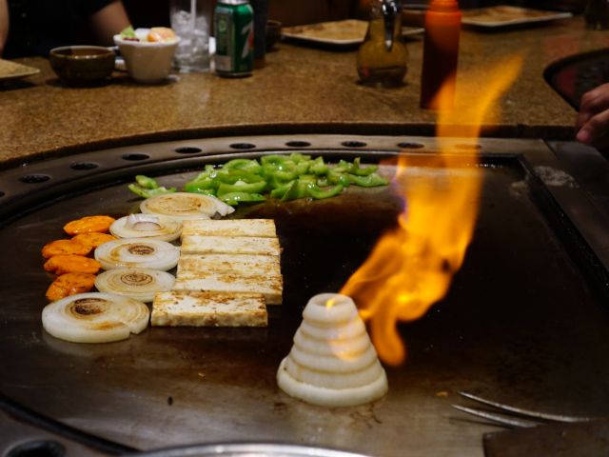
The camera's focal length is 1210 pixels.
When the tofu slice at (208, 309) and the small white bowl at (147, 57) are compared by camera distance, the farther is the small white bowl.
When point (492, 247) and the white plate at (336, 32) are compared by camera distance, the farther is the white plate at (336, 32).
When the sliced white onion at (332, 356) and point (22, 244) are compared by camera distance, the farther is point (22, 244).
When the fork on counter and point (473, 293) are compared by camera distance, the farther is point (473, 293).
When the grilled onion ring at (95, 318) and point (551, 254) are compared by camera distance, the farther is point (551, 254).
